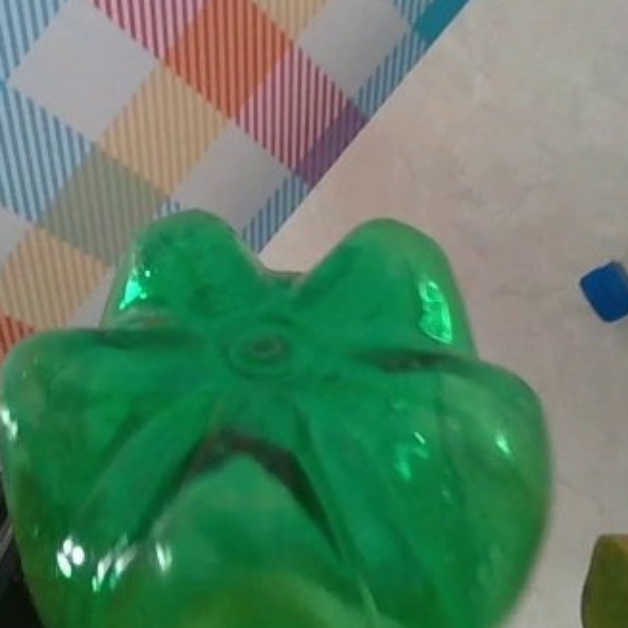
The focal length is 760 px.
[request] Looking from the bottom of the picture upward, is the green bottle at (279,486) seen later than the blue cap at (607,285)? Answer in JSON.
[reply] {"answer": "no"}
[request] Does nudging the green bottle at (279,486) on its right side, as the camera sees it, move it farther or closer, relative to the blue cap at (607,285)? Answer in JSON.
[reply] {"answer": "farther"}
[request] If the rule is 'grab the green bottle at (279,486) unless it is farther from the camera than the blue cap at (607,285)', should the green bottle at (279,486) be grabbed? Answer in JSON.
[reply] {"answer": "yes"}
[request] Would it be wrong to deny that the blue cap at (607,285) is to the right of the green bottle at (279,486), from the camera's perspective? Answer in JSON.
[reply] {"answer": "yes"}
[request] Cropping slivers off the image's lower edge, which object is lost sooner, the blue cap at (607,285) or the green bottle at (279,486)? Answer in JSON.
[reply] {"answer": "the green bottle"}
